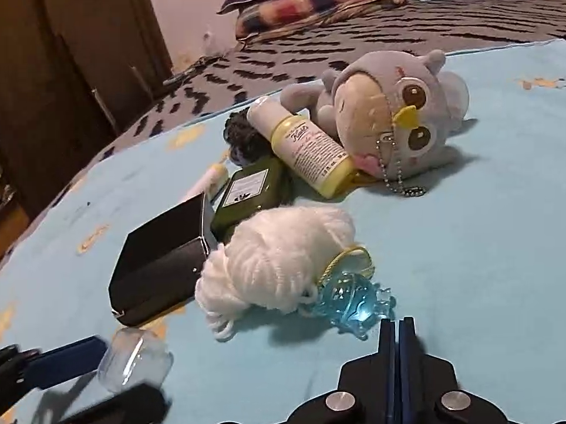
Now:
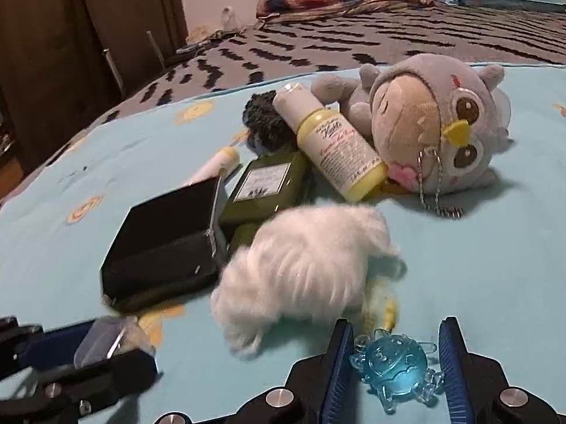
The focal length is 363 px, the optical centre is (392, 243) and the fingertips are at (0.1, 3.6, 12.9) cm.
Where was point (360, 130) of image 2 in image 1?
[326, 130]
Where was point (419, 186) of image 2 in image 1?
[383, 172]
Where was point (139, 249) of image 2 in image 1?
[141, 264]
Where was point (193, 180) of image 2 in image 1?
[187, 198]
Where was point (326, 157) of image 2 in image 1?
[297, 158]
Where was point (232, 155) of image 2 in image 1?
[221, 170]
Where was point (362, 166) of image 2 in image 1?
[330, 161]
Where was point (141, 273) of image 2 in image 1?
[145, 285]
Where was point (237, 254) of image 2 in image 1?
[215, 251]
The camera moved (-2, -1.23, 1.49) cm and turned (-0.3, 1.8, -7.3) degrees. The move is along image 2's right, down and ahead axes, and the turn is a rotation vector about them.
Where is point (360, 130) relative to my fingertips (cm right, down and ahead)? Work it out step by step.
Same point in image 1: (326, 130)
Lens distortion: small
With the camera's turn undone = (326, 130) rotated by (0.3, -1.8, 7.3) degrees = (329, 119)
Disparity in x = 329 − 360 = -31 px
Pixels from centre = 329 − 392 = -63 px
Depth = (focal length × move right − pixels from centre × move ahead) ÷ disparity = (363 × (-2) − (-63) × 1.49) ÷ (-31) = (-726 − (-93.87)) ÷ (-31) = -632.13 ÷ (-31) = 20.4 cm
Right of the camera ≈ -1.9 cm
Down from the camera ≈ -6.6 cm
From the fingertips = (right, down, depth) − fingertips = (-1.9, -6.6, 20.4) − (0.1, 3.6, 12.9) = (-2.0, -10.2, 7.5) cm
If I closed now, would that point be between the fingertips? no
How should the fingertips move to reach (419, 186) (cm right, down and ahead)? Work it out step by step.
Same point in image 1: (383, 172)
Lens distortion: small
With the camera's turn undone = (383, 172) rotated by (0.3, -1.8, 7.3) degrees = (381, 169)
Disparity in x = 381 − 419 = -38 px
Pixels from centre = 381 − 392 = -11 px
Depth = (focal length × move right − pixels from centre × move ahead) ÷ disparity = (363 × (-2) − (-11) × 1.49) ÷ (-38) = (-726 − (-16.39)) ÷ (-38) = -709.61 ÷ (-38) = 18.7 cm
Right of the camera = (x − centre x) × depth ÷ focal length = (419 − 392) × 18.7 ÷ 363 = 1.4 cm
Down from the camera = (y − centre y) × depth ÷ focal length = (186 − 243) × 18.7 ÷ 363 = -2.9 cm
From the fingertips = (right, down, depth) − fingertips = (1.4, -2.9, 18.7) − (0.1, 3.6, 12.9) = (1.3, -6.5, 5.8) cm
If I closed now, would that point be between the fingertips? no
